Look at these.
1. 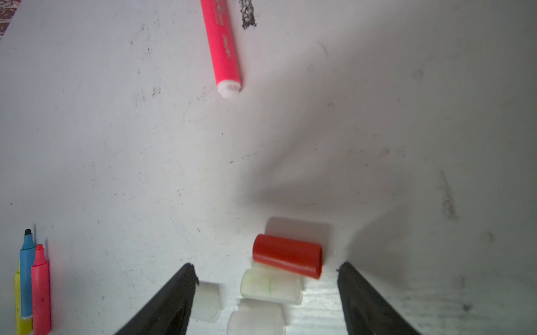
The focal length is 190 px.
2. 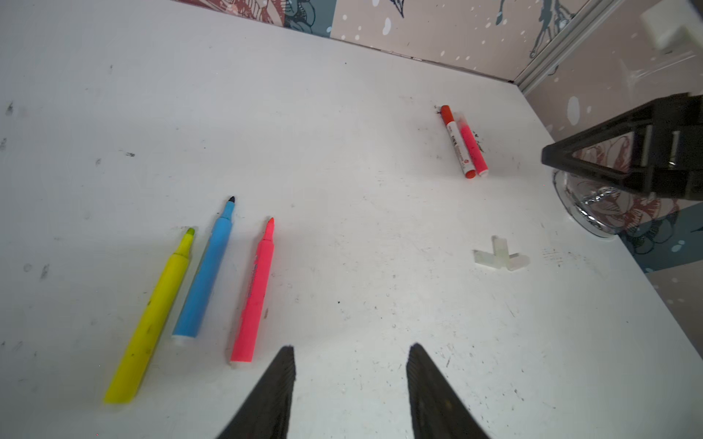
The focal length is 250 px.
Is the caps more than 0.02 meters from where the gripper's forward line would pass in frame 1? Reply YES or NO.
YES.
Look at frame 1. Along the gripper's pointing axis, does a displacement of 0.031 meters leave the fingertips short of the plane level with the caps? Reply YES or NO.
NO.
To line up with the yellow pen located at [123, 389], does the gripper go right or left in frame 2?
Left.
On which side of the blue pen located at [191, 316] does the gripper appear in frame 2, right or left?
Right.
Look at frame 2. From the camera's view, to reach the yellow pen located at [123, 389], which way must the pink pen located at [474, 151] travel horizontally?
Left.
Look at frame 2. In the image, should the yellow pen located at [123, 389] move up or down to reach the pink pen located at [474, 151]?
Up.
